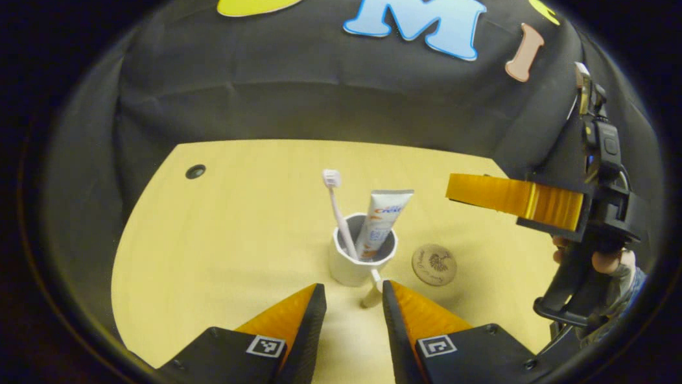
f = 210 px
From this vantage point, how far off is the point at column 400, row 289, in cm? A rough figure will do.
Close to 13 centimeters.
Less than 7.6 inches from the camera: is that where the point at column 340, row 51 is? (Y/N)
N
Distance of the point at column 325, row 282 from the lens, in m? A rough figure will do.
0.30 meters.
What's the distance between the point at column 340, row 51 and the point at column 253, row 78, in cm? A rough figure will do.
26 centimeters
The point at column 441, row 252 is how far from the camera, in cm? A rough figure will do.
It's about 36 centimeters away.
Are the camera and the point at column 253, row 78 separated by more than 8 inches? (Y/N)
Y
